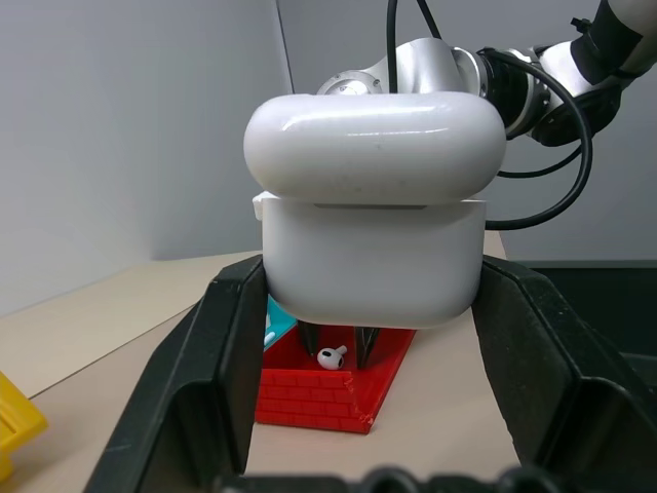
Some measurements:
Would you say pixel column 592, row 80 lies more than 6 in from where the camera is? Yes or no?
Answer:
yes
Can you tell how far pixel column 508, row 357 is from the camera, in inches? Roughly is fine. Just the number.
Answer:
3
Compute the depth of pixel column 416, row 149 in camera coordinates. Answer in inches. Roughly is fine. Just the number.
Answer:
3
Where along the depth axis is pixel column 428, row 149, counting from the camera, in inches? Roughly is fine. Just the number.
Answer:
3
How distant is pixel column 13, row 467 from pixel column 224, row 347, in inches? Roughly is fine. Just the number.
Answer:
10
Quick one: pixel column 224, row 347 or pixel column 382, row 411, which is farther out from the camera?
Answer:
pixel column 382, row 411
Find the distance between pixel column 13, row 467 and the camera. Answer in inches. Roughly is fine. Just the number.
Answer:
9
